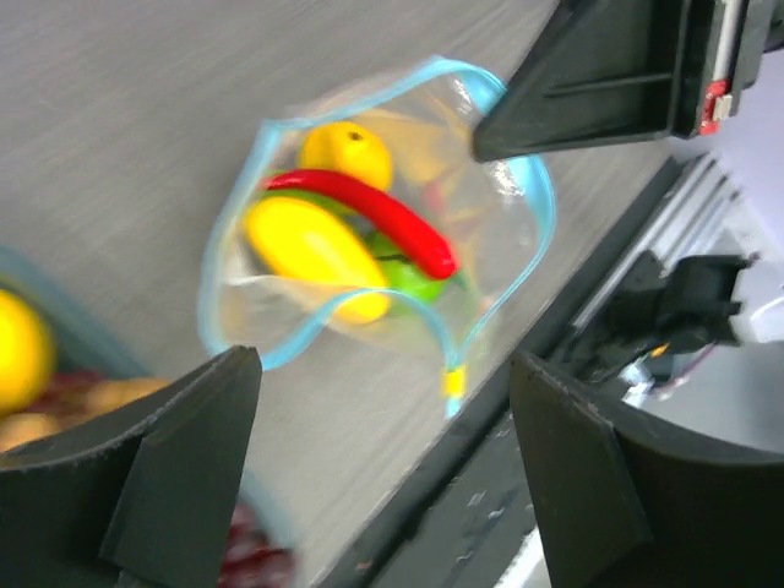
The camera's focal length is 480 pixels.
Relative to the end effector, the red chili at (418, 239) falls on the right.
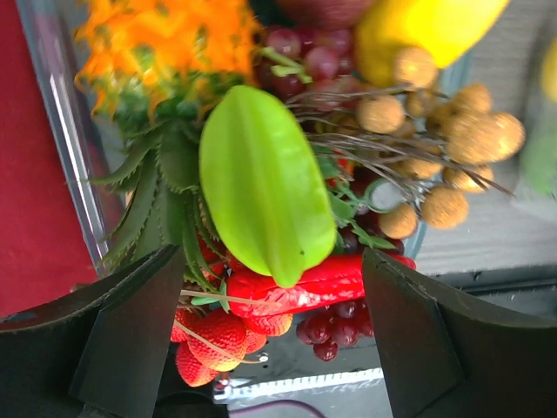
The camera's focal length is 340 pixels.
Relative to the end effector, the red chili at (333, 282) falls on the right.
